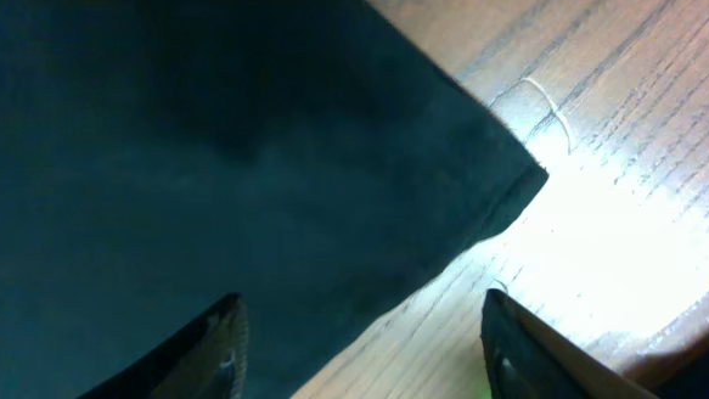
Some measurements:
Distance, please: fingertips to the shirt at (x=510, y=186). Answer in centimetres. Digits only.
7.3
